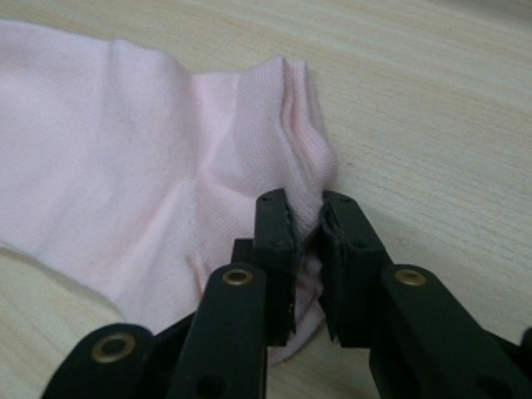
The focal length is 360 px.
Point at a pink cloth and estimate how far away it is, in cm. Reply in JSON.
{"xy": [102, 155], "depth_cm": 11.2}
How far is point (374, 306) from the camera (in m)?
0.07
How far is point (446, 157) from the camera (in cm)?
11.9
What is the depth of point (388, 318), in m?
0.07
